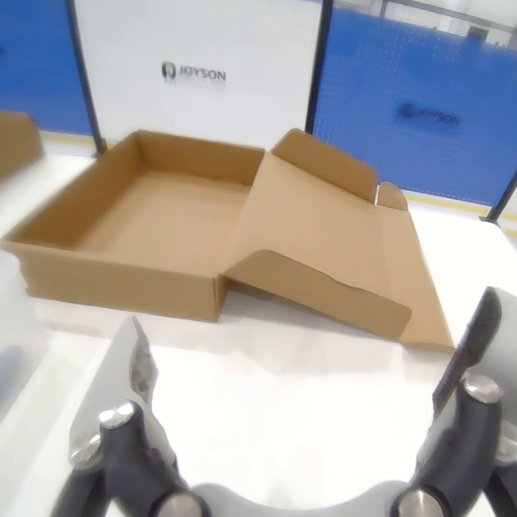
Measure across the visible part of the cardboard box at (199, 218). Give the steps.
Physical size ≈ 49.0 cm
Edge pixels: (51, 201), (418, 245)
Apparent size = √((418 - 51)² + (245 - 201)²) = 370 px
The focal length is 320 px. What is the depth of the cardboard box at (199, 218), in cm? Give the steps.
Distance = focal length × physical size / apparent size = 320 × 49.0 / 370 = 42.4 cm
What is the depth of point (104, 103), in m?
2.128
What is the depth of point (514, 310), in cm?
8.6
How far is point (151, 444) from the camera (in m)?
0.077
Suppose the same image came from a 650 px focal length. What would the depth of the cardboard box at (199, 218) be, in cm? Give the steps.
Distance = focal length × physical size / apparent size = 650 × 49.0 / 370 = 86.1 cm
